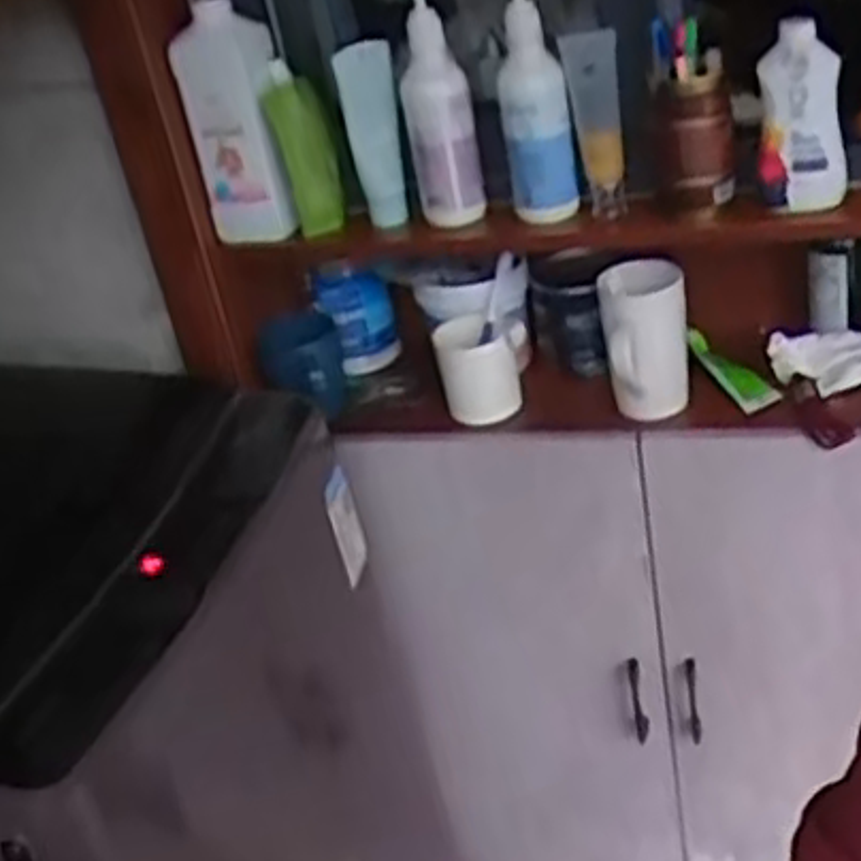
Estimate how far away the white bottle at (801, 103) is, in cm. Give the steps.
Opposite edges: (800, 16), (803, 213)
Actual size ≈ 18.2 cm
Apparent size = √((803 − 800)² + (213 − 16)²) = 197 px
Focal length ≈ 1240 px
Depth = focal length × actual size ÷ apparent size = 1240 × 18.2 ÷ 197 = 114.6 cm
